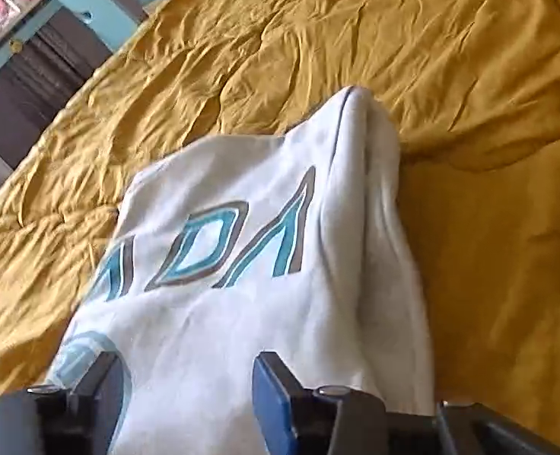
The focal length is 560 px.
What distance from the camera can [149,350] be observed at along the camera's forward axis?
0.953 feet

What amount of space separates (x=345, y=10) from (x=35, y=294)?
405 mm

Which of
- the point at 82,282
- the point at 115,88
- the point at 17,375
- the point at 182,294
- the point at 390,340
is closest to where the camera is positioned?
the point at 390,340

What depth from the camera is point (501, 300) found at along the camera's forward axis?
233mm

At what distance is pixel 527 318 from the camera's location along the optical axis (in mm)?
220

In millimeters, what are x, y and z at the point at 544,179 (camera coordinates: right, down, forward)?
(134, -24, 263)

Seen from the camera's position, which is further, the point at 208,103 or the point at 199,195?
the point at 208,103

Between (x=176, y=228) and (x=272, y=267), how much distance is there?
134 millimetres

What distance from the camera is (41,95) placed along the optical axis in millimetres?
2510

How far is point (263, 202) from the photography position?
0.35 m

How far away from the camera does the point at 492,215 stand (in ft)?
0.88

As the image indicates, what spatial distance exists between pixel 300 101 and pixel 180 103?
0.592 feet

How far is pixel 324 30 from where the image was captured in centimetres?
52.5

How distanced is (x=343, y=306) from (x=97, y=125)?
0.62 metres

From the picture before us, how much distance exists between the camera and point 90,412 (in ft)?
0.29

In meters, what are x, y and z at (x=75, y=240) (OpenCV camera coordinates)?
(-0.200, 0.013, 0.533)

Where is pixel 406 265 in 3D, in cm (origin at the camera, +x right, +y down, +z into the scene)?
(5.5, 1.6, 24.0)

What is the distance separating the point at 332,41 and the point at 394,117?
163 mm

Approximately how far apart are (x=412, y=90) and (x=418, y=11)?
11.8 centimetres

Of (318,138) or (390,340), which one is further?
(318,138)

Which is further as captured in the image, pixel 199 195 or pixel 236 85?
pixel 236 85

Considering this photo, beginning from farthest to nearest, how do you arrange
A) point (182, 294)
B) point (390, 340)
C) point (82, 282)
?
point (82, 282)
point (182, 294)
point (390, 340)

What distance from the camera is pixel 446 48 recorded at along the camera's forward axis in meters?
0.39
